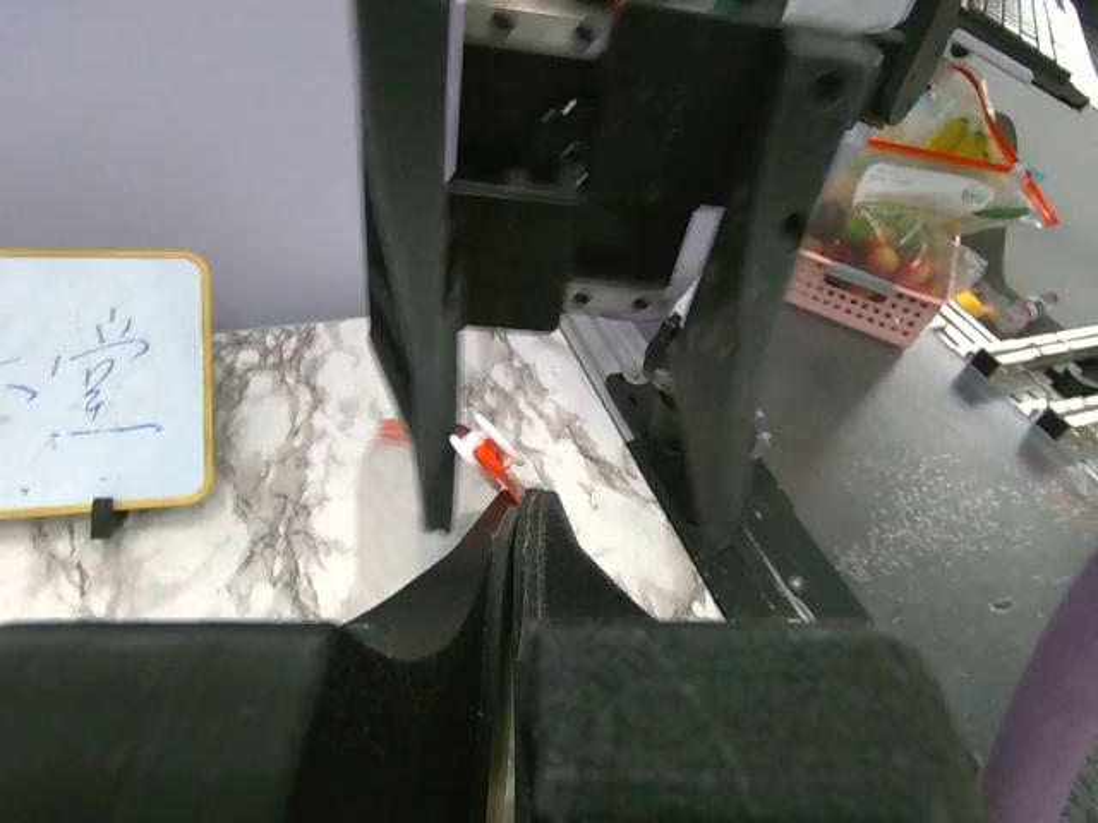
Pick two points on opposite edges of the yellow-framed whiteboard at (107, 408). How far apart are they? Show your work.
Actual size: about 20.0 cm
Edges: (107, 252), (107, 498)
Apparent size = 498 - 252 = 246 px
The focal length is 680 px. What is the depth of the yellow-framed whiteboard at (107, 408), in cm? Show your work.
Distance = focal length * actual size / apparent size = 680 * 20.0 / 246 = 55.3 cm
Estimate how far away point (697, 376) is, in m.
0.190
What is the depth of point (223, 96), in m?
0.577
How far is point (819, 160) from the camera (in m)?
0.165
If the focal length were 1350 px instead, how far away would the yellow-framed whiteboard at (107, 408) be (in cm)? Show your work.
Distance = focal length * actual size / apparent size = 1350 * 20.0 / 246 = 109.8 cm
